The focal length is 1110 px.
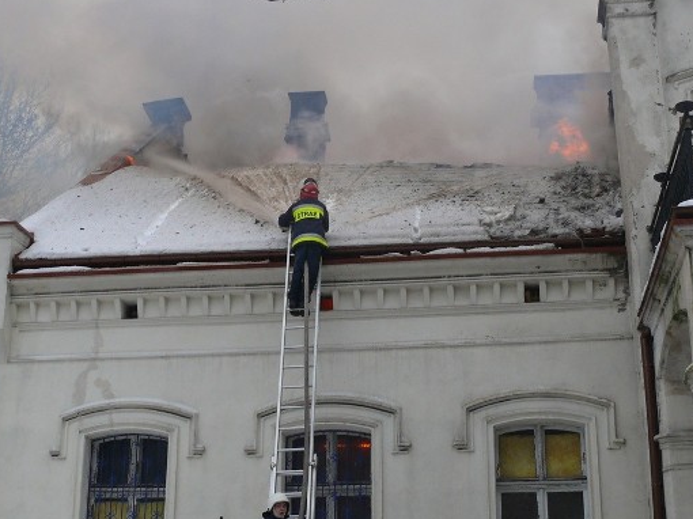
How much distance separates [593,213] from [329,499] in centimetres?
429

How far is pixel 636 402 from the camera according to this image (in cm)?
1146

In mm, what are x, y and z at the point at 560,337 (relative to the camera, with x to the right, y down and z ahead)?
(2259, 823, 11762)

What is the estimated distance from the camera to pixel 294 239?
468 inches

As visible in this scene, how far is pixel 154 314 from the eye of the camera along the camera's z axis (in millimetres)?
12435

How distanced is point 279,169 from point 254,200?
126 cm

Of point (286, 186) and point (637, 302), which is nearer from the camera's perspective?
point (637, 302)

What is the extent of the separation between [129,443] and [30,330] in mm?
1742

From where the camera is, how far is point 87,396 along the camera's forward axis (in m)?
12.4

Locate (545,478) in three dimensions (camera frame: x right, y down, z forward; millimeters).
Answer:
(2066, 2275, 11618)

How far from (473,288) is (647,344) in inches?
76.3

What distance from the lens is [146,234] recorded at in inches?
513

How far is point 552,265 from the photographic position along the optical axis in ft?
39.0

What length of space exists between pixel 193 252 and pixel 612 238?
4555 mm

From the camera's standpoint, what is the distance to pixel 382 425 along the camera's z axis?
11.8 m

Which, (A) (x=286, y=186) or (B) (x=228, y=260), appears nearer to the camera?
(B) (x=228, y=260)

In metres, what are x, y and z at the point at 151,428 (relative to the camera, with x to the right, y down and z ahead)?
(-2.12, 1.84, 12.14)

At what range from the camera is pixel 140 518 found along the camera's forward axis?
1210cm

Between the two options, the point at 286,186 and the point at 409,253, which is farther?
the point at 286,186

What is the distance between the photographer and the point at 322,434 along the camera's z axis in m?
12.0

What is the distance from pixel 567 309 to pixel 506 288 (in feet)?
2.22
